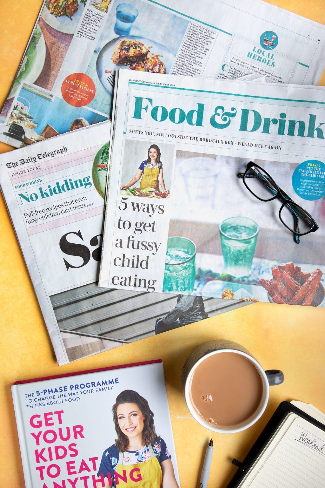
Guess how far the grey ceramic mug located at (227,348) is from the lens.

0.506 m.

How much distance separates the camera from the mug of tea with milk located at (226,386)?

0.516 m.

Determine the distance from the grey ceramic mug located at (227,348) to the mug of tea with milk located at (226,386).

0.049 m.

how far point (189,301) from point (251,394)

0.135 m.

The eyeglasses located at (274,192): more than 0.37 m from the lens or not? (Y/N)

Y.

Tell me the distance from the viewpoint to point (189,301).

0.566 m.

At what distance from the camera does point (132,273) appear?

0.567 m.

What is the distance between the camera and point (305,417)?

0.549 m.

